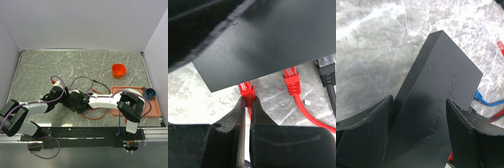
In this picture, how far from the camera is the loose red plug at pixel [503, 49]? It's 272 millimeters away.
Guess how far the spot at pixel [434, 77] is from the lens. Estimated at 147 millimeters.
between the spot at pixel [411, 81] and the spot at pixel [453, 5] which is further from camera The spot at pixel [453, 5] is the more distant one.
Next: depth of the flat matte-black switch box at pixel [436, 80] minus depth of the spot at pixel [469, 159]. The flat matte-black switch box at pixel [436, 80] sits 79 millimeters further back.
What depth does the camera see the spot at pixel [399, 114] at? Around 131 millimeters.
distance camera the spot at pixel [411, 149] 142 millimeters, roughly.
Where along the depth axis is the spot at pixel [393, 56], counting from the camera? Looks like 153 millimeters.
